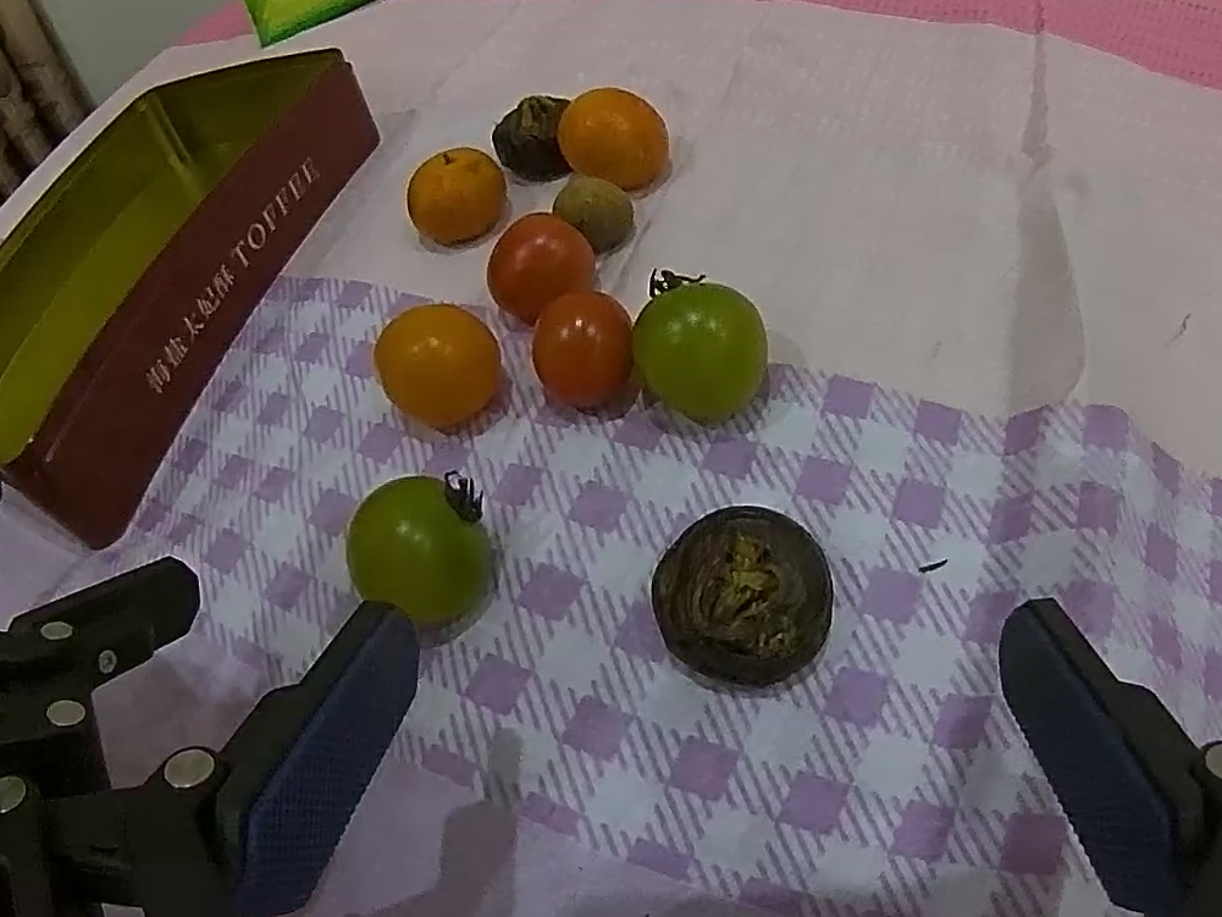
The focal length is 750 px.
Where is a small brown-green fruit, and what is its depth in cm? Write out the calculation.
Location: (595, 205)
Edge pixels: (567, 181), (626, 238)
Apparent span = sqrt((626 - 567)^2 + (238 - 181)^2) = 82 px
True span: about 2.8 cm
Distance = focal length * true span / apparent span = 750 * 2.8 / 82 = 25.6 cm
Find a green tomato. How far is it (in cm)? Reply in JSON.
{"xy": [419, 547], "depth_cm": 15.7}
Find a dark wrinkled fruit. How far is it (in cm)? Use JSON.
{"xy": [527, 134], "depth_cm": 26.8}
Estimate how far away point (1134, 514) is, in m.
0.161
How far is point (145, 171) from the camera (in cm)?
33.4
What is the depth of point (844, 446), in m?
0.197
